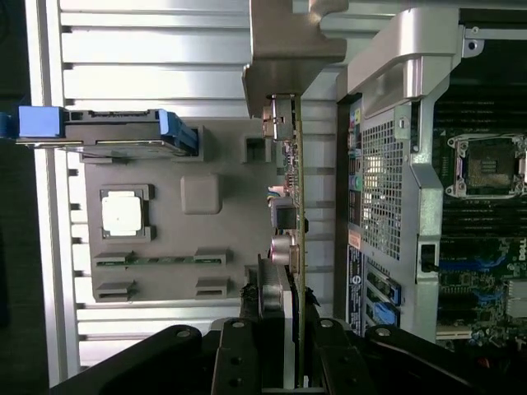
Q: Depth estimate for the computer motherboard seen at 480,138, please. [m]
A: 0.369 m.
